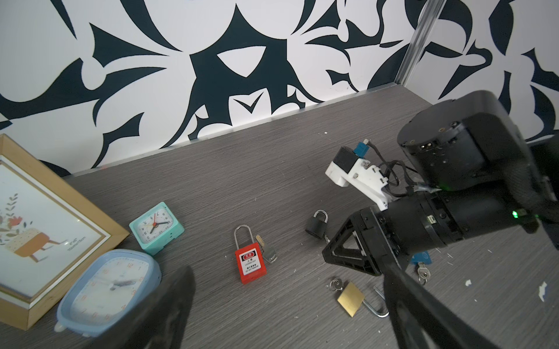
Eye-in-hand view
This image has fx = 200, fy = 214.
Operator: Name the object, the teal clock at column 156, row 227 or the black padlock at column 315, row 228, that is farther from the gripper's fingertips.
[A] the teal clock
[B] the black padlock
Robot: A
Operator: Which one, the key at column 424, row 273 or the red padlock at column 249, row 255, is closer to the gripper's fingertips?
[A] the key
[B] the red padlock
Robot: B
